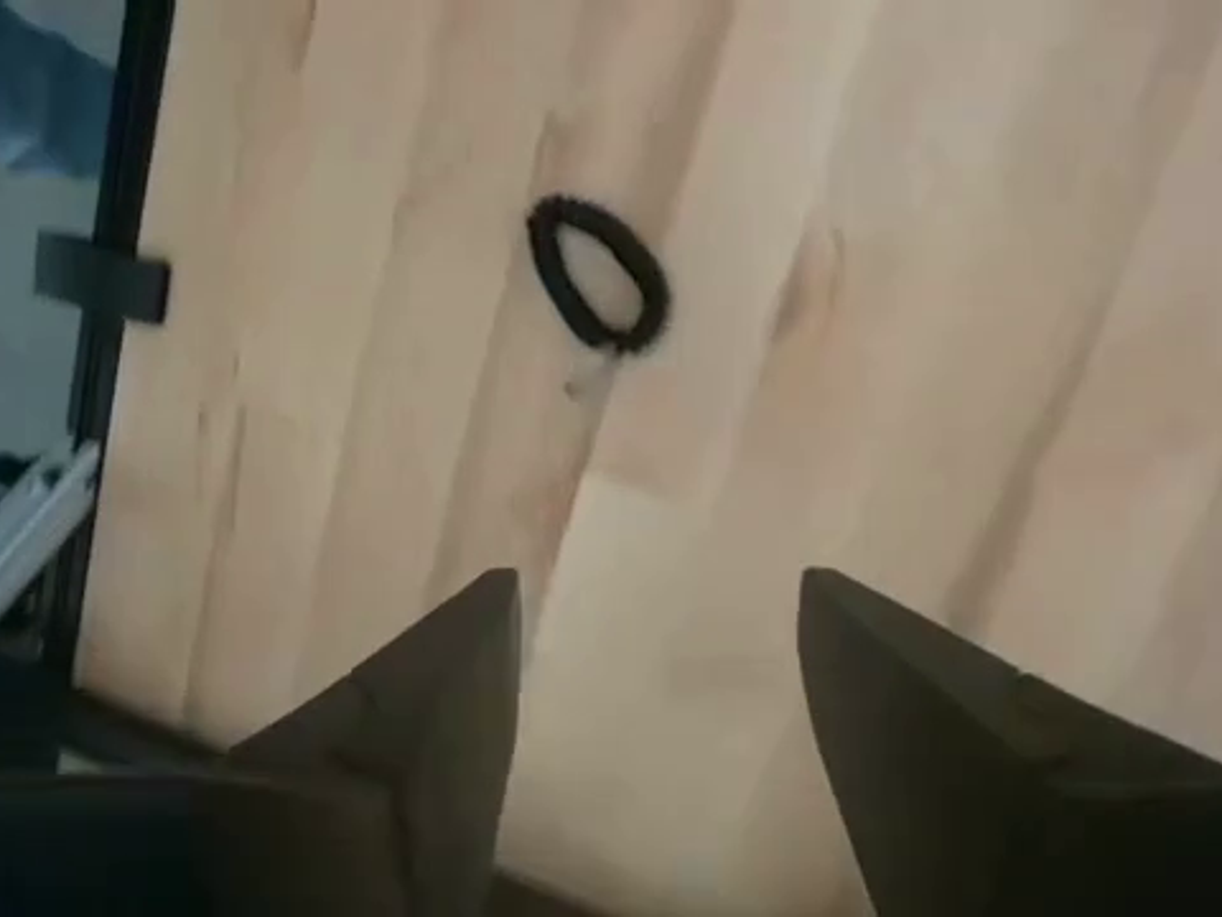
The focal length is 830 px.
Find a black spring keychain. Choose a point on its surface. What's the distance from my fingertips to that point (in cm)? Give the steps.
Where the fingertips would meet: at (667, 603), depth ≈ 10.9 cm
Black spring keychain: at (563, 212), depth ≈ 27.6 cm
Forward = object depth - fingertip depth = 27.6 - 10.9 = 16.7 cm
Right of the fingertips ≈ -1.8 cm
Down from the fingertips ≈ -10.2 cm
Straight-line distance = sqrt(forward^2 + right^2 + down^2) = sqrt(16.7^2 + (-1.8)^2 + (-10.2)^2) = 19.7 cm
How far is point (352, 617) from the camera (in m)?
0.32
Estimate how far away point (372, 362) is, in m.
0.30
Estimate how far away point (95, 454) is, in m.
0.34
